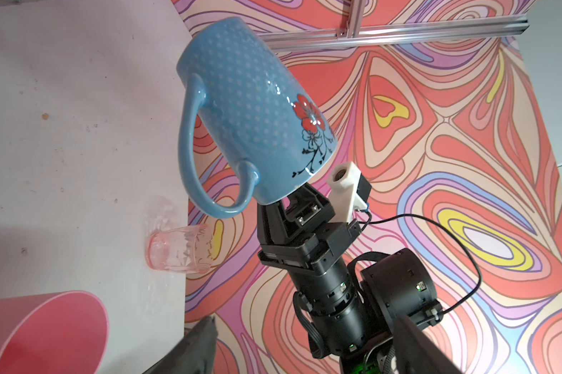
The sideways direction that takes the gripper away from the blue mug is right.
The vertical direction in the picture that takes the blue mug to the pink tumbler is down.
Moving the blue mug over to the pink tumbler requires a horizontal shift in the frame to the left.
